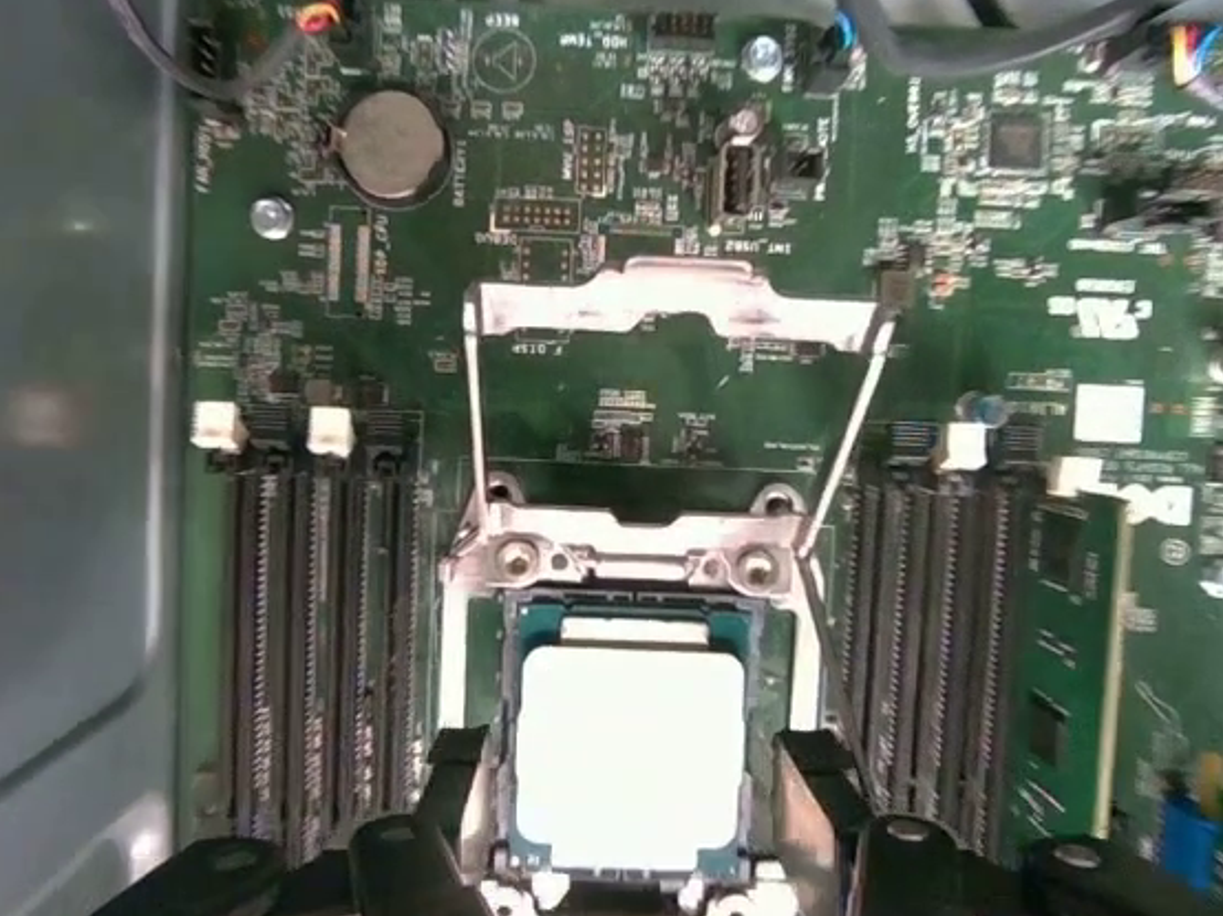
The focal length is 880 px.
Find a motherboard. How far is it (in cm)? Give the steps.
Position in the image: (511, 248)
Endpoints: (719, 879), (776, 20)
Span in pixels = sqrt((776 - 719)^2 + (879 - 20)^2) = 861 px
Physical span ≈ 17.2 cm
Depth = focal length * physical span / span in pixels = 880 * 17.2 / 861 = 17.6 cm
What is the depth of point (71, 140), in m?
0.14
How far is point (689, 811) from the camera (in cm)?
17.3
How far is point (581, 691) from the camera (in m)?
0.17
